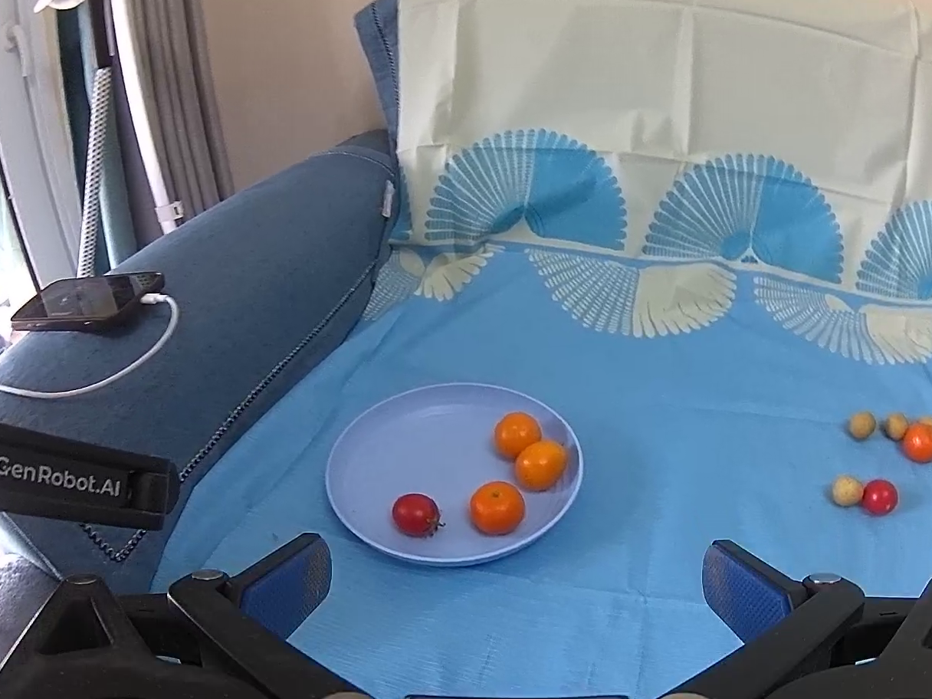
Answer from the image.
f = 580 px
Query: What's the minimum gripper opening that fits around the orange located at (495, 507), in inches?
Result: I'd say 1.5 inches.
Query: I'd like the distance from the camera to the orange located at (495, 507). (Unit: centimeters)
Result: It's 38.3 centimeters away.
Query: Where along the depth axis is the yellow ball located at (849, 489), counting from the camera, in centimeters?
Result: It's about 39.1 centimeters away.
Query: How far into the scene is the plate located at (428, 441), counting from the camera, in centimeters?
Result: Somewhere near 46.6 centimeters.
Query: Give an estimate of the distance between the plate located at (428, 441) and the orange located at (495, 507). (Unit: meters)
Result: Approximately 0.109 meters.
